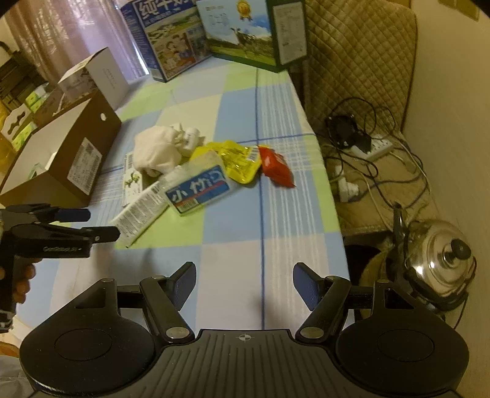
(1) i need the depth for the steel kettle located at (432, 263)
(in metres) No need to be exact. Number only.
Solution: 0.34
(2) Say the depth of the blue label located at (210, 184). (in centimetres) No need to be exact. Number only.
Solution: 29
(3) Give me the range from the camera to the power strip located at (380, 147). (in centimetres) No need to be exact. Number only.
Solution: 66
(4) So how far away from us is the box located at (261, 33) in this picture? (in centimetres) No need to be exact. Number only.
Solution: 39
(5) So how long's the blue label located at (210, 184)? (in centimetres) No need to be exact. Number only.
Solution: 8
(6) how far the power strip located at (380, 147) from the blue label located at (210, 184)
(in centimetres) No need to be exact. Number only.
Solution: 66
